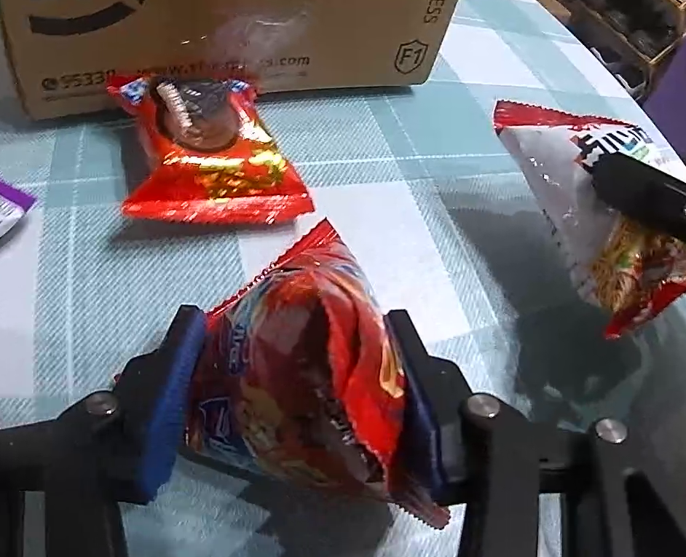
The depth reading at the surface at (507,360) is 0.16 meters.
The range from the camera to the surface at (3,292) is 0.12 meters.
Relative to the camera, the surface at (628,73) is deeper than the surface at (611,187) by 1.06 meters.
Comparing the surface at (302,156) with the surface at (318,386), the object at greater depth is the surface at (302,156).
